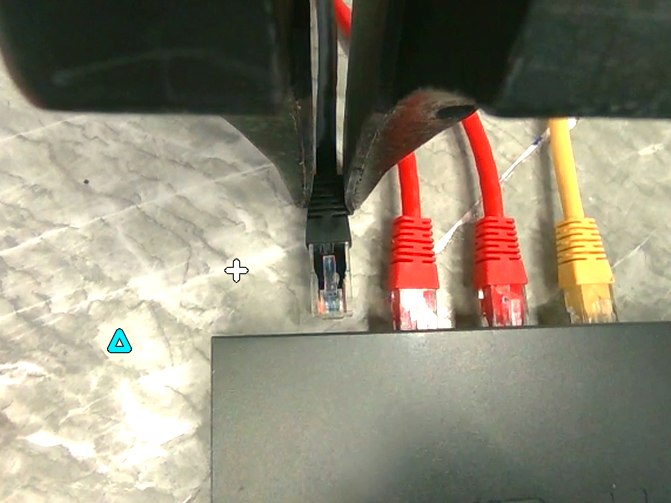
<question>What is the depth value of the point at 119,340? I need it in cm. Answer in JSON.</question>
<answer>{"result_cm": 13.4}</answer>
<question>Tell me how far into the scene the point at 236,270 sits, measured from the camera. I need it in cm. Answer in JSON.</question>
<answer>{"result_cm": 14.4}</answer>
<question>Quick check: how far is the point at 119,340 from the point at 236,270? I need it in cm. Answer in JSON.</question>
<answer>{"result_cm": 4.0}</answer>
